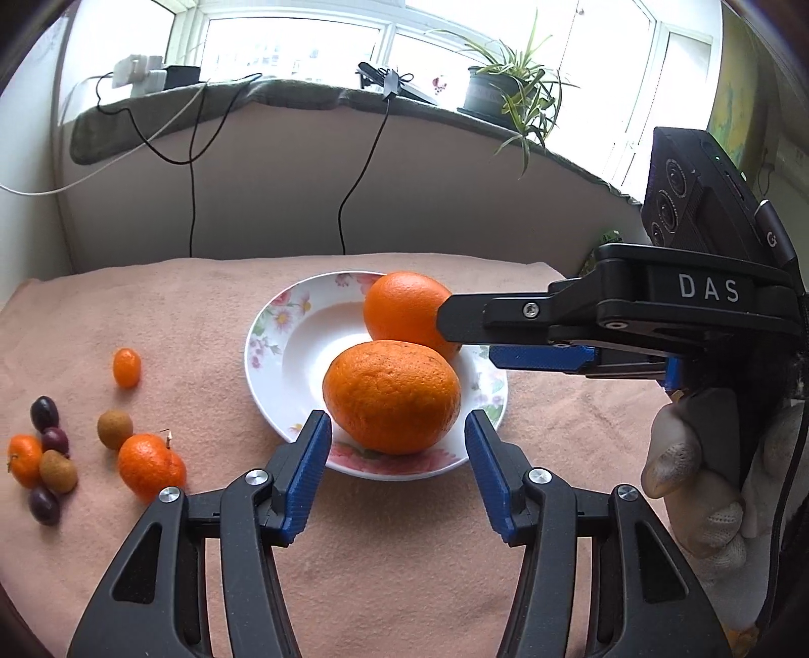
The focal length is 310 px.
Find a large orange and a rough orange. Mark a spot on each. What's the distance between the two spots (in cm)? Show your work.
Large orange: pixel (392, 394), depth: about 13.8 cm
Rough orange: pixel (150, 467), depth: about 10.5 cm
Difference across the image: about 12.4 cm
Depth difference = 13.8 - 10.5 = 3.3 cm
Total distance = sqrt(difference across the image^2 + depth difference^2) = sqrt(12.4^2 + 3.3^2) = 12.8 cm
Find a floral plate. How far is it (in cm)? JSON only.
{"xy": [313, 321], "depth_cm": 23.0}
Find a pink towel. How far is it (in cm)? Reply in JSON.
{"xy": [394, 567], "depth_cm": 12.9}
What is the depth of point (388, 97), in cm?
33.4
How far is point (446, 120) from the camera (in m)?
0.392
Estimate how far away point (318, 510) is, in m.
0.144
